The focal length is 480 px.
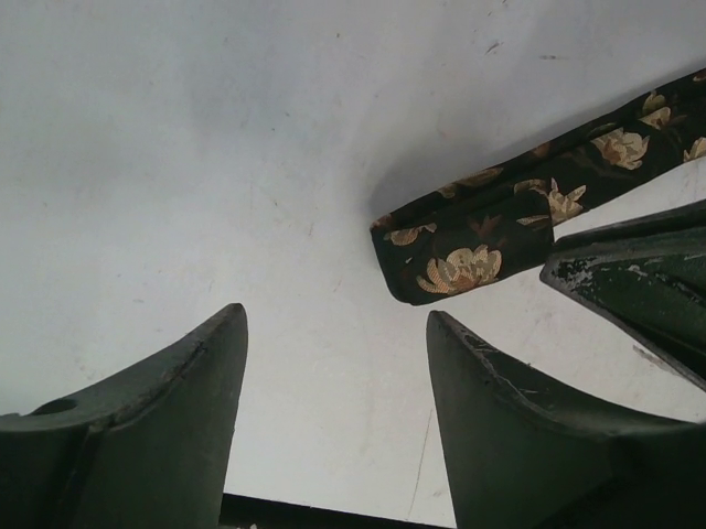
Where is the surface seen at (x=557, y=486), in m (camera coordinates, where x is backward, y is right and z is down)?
(-0.062, 0.027, 0.029)

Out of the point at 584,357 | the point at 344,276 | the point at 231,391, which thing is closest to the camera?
the point at 231,391

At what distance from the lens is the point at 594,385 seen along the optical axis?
1.000 feet

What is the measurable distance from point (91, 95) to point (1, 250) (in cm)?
6.7

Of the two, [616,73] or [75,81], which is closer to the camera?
[75,81]

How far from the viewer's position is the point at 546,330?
0.276m

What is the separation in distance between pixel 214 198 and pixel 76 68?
6.5cm

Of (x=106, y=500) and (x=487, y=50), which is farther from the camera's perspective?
(x=487, y=50)

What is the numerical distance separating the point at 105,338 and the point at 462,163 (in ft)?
0.579

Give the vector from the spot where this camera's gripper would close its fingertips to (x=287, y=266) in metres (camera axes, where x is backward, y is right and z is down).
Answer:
(-0.062, -0.023, -0.017)

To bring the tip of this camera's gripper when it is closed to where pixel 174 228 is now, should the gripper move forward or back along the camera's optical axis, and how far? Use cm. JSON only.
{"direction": "forward", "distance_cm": 4.1}

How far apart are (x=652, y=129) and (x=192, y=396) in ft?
0.831

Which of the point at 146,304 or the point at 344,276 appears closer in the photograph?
the point at 146,304

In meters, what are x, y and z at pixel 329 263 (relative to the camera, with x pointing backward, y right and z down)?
(-0.217, -0.011, 0.000)

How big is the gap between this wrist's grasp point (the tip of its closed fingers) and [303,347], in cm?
8.1

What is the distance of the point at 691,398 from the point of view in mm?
344

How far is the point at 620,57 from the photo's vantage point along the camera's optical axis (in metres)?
0.239

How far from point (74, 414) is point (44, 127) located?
137mm

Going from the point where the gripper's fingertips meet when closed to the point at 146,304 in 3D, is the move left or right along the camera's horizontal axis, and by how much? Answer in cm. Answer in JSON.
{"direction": "left", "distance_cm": 8.0}

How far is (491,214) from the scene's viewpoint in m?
0.194

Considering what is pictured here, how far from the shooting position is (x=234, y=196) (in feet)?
0.637

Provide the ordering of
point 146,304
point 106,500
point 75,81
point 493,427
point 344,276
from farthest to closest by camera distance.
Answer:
point 344,276 → point 146,304 → point 75,81 → point 493,427 → point 106,500

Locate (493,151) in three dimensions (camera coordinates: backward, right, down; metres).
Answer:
(-0.230, 0.067, -0.054)

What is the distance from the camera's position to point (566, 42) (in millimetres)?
226

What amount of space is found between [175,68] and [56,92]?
4.2 centimetres

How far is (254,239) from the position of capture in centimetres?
20.2

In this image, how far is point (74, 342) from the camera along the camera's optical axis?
0.620ft
